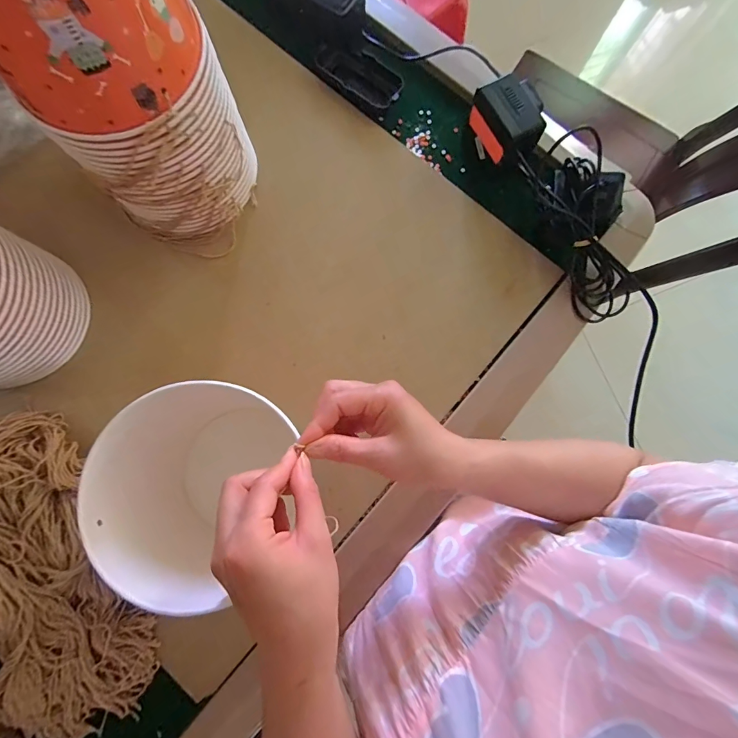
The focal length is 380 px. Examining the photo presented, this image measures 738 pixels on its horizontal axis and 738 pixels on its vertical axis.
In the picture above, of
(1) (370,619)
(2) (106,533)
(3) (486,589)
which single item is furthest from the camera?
(1) (370,619)

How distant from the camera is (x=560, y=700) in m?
0.23

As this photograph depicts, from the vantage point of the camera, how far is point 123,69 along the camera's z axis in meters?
0.26

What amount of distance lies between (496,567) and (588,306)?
30.2 cm

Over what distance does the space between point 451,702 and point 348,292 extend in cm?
36.3

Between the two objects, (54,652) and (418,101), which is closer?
(54,652)

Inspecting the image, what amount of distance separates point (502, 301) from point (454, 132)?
0.758ft

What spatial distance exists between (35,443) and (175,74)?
0.36m

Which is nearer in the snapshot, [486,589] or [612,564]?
[612,564]

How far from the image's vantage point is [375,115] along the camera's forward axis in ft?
1.56

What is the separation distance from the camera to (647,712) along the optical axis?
0.20 metres

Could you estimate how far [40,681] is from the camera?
0.34m

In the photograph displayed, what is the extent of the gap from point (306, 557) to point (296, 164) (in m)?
0.42

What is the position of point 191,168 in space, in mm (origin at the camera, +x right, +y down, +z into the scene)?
(-163, -185, 347)

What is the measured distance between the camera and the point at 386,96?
466mm

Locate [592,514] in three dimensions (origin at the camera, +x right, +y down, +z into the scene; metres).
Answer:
(0.192, 0.125, 0.332)

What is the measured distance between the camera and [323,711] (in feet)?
0.76

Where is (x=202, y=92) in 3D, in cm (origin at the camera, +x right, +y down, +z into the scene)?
(-13.8, -22.9, 31.1)

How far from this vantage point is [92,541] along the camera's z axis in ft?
0.89

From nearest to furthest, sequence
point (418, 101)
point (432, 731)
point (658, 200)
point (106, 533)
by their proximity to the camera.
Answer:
point (432, 731)
point (106, 533)
point (418, 101)
point (658, 200)

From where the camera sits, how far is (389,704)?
0.28m

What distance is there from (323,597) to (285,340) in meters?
0.27

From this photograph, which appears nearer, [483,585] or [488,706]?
[488,706]
